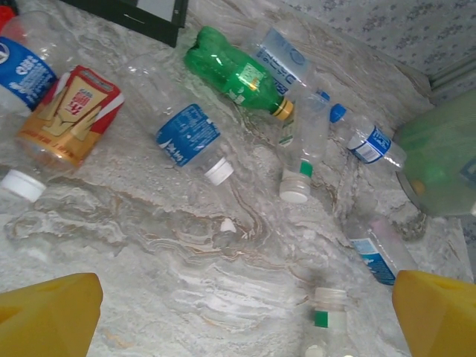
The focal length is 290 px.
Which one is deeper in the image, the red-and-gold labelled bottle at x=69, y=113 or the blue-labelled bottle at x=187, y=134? the blue-labelled bottle
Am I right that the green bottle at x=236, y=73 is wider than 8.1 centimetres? no
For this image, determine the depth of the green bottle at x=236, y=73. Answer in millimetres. around 374 millimetres
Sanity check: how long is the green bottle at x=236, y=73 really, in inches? around 5 inches
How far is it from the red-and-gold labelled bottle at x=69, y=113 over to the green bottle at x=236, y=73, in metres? around 0.20 metres
